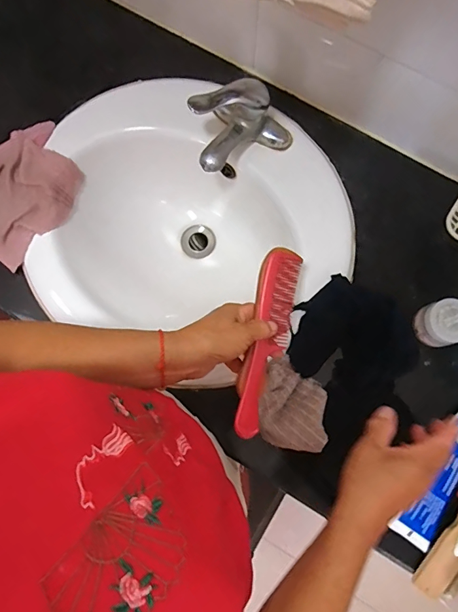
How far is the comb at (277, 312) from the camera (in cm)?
46.7
